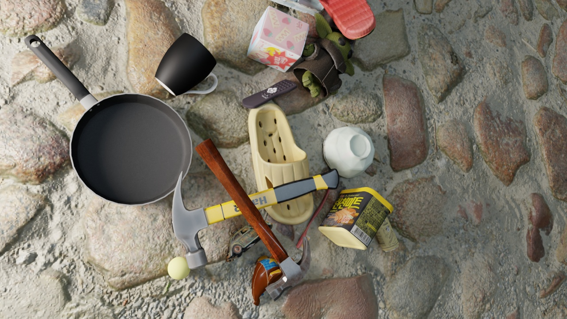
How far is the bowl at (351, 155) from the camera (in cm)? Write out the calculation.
Opposite edges: (322, 152), (374, 152)
Real span ≈ 11.3 cm
Span in pixels = 374 − 322 = 52 px
Focal length ≈ 410 px
Depth = focal length × real span ÷ span in pixels = 410 × 11.3 ÷ 52 = 89.1 cm
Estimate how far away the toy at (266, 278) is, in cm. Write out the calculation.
Opposite edges: (280, 268), (253, 301)
Real span ≈ 8.5 cm
Span in pixels = √((280 − 253)² + (301 − 268)²) = 43 px
Depth = focal length × real span ÷ span in pixels = 410 × 8.5 ÷ 43 = 81.0 cm
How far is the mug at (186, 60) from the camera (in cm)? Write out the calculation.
Opposite edges: (186, 33), (186, 93)
Real span ≈ 11.7 cm
Span in pixels = 93 − 33 = 60 px
Depth = focal length × real span ÷ span in pixels = 410 × 11.7 ÷ 60 = 80.0 cm
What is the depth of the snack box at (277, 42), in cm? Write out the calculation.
Opposite edges: (289, 14), (267, 66)
Real span ≈ 11.5 cm
Span in pixels = √((289 − 267)² + (66 − 14)²) = 56 px
Depth = focal length × real span ÷ span in pixels = 410 × 11.5 ÷ 56 = 84.2 cm
